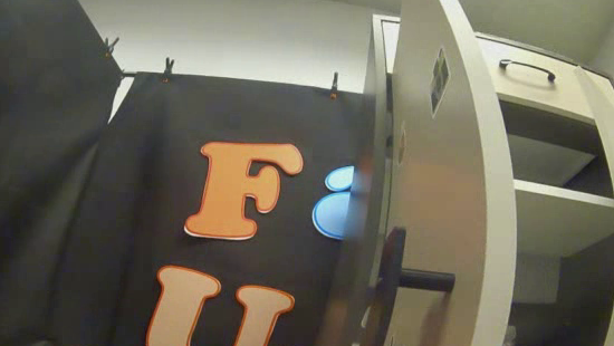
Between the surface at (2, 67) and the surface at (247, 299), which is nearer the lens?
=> The surface at (2, 67).
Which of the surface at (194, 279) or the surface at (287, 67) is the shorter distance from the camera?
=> The surface at (194, 279).
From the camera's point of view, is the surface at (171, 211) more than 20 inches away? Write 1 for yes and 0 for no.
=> 1
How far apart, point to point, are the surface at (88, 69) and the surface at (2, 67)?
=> 14 inches.
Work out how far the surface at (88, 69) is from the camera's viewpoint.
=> 33 inches.
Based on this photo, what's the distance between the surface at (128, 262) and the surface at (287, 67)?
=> 39 inches.
